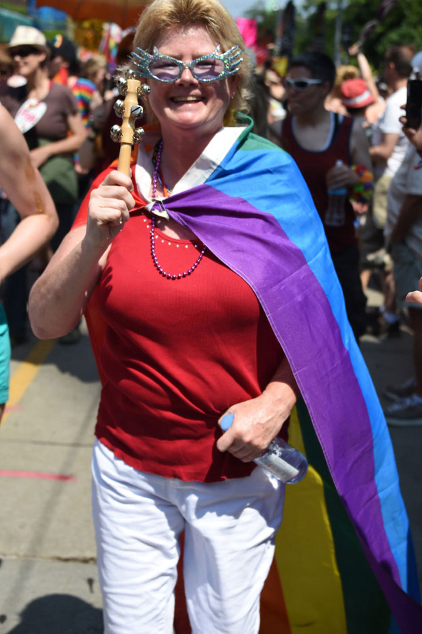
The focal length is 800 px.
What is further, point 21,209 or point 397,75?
point 397,75

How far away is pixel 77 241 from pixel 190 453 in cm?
61

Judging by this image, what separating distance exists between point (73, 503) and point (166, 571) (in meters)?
1.83

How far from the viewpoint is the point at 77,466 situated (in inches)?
167

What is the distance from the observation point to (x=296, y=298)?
6.67 feet

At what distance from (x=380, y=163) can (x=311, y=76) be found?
2.61 metres

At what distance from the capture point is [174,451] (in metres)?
2.03

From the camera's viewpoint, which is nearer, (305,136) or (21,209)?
(21,209)

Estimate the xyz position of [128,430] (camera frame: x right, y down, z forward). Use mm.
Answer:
(-216, 298, 2093)

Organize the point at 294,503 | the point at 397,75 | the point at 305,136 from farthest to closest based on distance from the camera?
1. the point at 397,75
2. the point at 305,136
3. the point at 294,503

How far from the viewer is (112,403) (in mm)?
2168

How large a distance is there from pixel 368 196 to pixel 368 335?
2.53 m

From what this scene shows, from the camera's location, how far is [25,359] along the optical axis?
5840mm

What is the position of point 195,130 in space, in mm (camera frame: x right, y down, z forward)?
(-39, -479, 2038)

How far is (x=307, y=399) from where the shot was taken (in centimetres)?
207

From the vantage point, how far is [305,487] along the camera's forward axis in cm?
235

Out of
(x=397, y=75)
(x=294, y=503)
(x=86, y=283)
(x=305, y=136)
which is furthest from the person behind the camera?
(x=397, y=75)

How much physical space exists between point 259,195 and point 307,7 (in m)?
45.6

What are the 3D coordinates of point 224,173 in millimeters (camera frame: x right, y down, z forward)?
(34, -376, 2091)

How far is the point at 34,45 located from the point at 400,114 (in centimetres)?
279

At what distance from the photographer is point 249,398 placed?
81.5 inches

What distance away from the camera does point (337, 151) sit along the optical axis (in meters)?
4.12
